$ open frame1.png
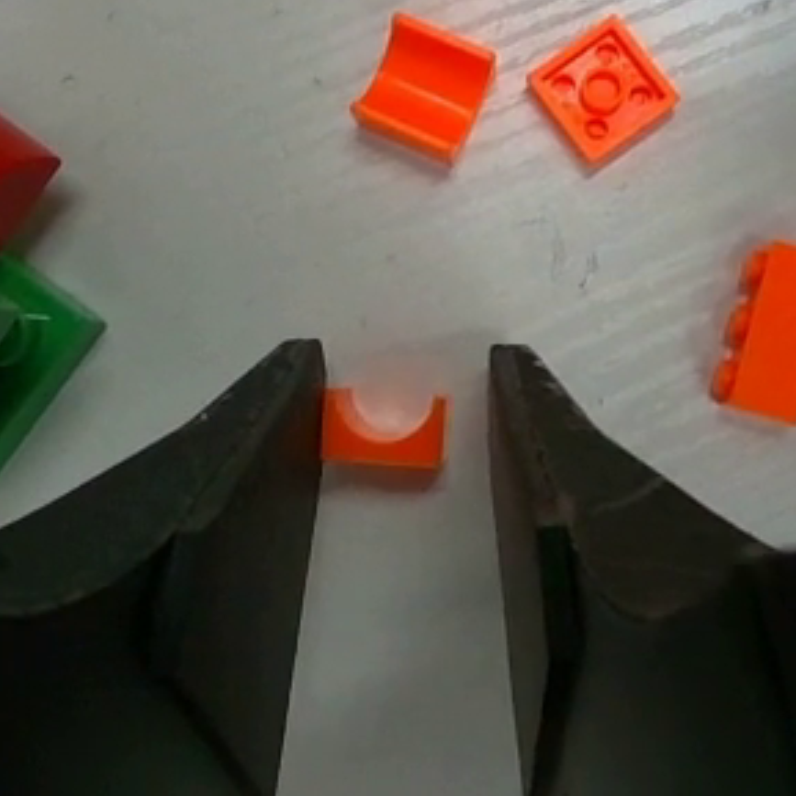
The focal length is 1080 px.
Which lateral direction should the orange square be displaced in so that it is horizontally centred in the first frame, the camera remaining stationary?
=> left
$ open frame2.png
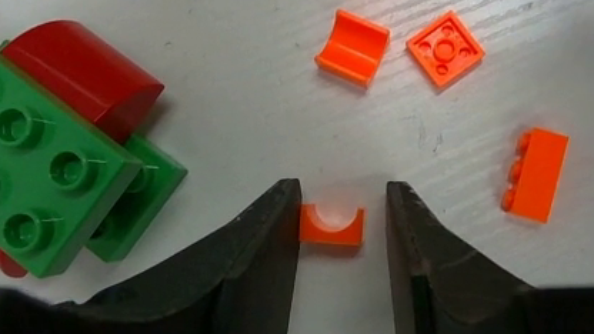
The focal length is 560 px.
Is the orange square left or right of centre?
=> right
